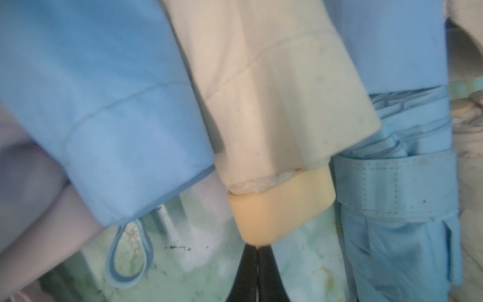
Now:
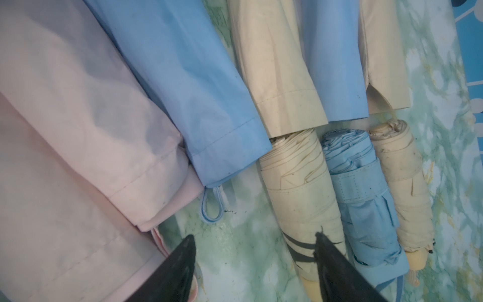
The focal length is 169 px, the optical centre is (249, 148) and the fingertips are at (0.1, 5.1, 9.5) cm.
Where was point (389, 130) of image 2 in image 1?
[476, 114]
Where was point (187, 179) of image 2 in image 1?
[57, 209]
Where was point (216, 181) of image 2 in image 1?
[120, 218]
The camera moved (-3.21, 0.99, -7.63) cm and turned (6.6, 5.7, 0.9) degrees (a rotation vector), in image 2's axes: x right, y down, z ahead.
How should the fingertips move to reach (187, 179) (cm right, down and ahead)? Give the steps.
Same point in image 1: (57, 209)
Lens distortion: small
With the camera's turn undone = (57, 209) rotated by (-6.6, -5.7, -0.9) degrees = (2, 246)
Shift in x = 2 - 187 = -185 px
Pixels from centre = 2 - 249 = -247 px
Depth = (focal length · move right - pixels from centre · move ahead) / shift = (169 · (-3.21) - (-247) · (-7.63)) / (-185) = (-542.49 - 1884.61) / (-185) = -2427.1 / (-185) = 13.1 cm
Right of the camera ≈ -4.8 cm
Down from the camera ≈ 2.2 cm
Offset = (right, down, depth) - fingertips = (-4.8, 2.2, 13.1) - (0.1, 5.1, 9.5) = (-4.9, -2.9, 3.6) cm
Is that point where the fingertips would close? no
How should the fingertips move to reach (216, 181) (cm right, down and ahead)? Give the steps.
Same point in image 1: (120, 218)
Lens distortion: small
With the camera's turn undone = (120, 218) rotated by (-6.6, -5.7, -0.9) degrees = (83, 252)
Shift in x = 83 - 216 = -133 px
Pixels from centre = 83 - 249 = -166 px
Depth = (focal length · move right - pixels from centre · move ahead) / shift = (169 · (-3.21) - (-166) · (-7.63)) / (-133) = (-542.49 - 1266.58) / (-133) = -1809.07 / (-133) = 13.6 cm
Right of the camera ≈ -2.6 cm
Down from the camera ≈ 2.5 cm
Offset = (right, down, depth) - fingertips = (-2.6, 2.5, 13.6) - (0.1, 5.1, 9.5) = (-2.7, -2.6, 4.1) cm
Is that point where the fingertips would close? no
